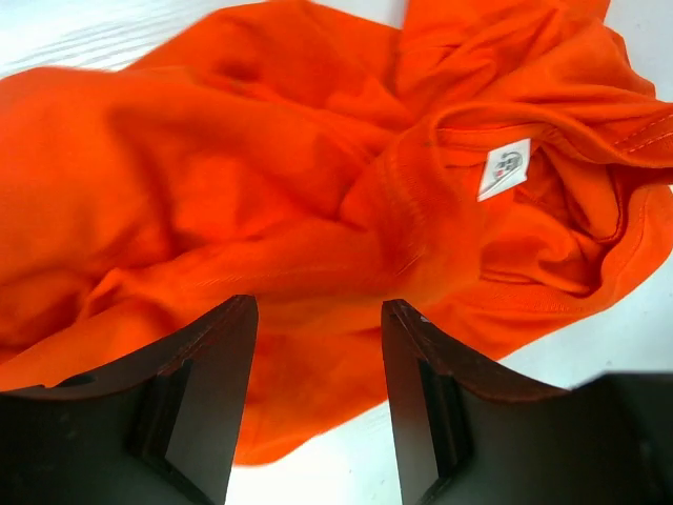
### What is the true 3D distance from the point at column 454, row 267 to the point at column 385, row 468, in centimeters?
15

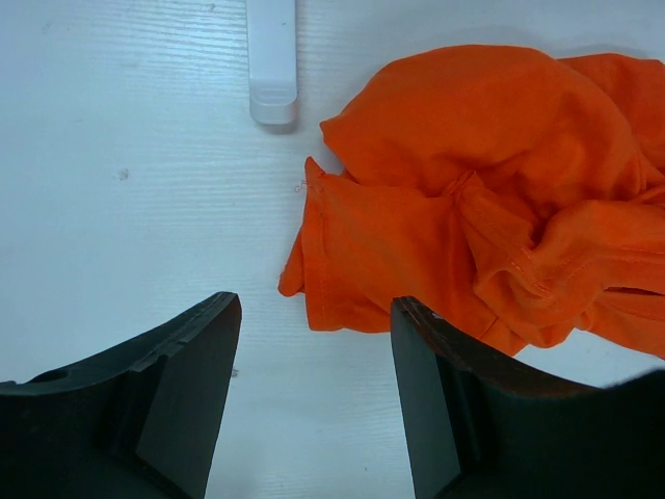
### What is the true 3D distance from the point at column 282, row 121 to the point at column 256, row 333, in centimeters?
15

